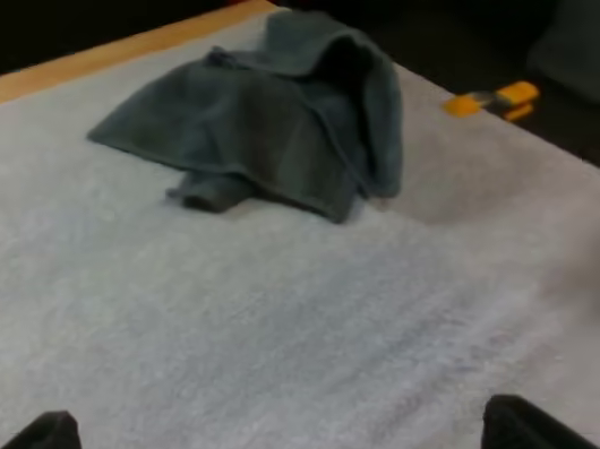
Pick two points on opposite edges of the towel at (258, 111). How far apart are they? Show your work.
Physical span ≈ 26.3 cm
Opposite edges: (125, 100), (401, 123)
Span in pixels = √((401 − 125)² + (123 − 100)²) = 277 px
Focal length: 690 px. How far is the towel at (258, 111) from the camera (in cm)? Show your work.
Depth = focal length × physical span ÷ span in pixels = 690 × 26.3 ÷ 277 = 65.5 cm
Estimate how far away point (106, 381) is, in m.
0.448
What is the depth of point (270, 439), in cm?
42.7
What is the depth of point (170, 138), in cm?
64.2
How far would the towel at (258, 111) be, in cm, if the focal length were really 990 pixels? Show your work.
Depth = focal length × physical span ÷ span in pixels = 990 × 26.3 ÷ 277 = 94.0 cm
